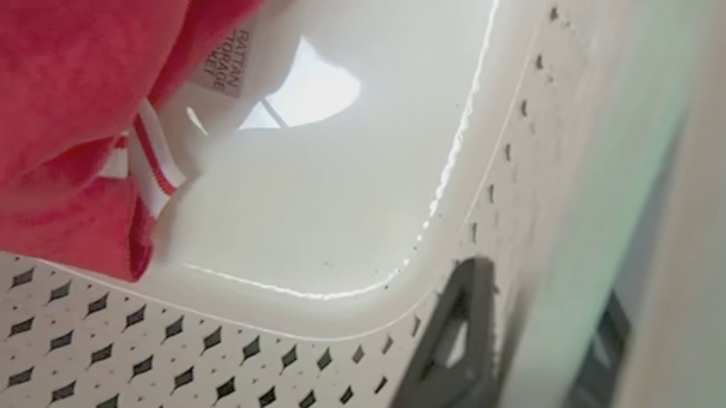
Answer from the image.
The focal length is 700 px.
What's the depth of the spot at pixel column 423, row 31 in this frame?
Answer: Around 0.234m
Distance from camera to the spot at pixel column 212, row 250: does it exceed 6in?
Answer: Yep
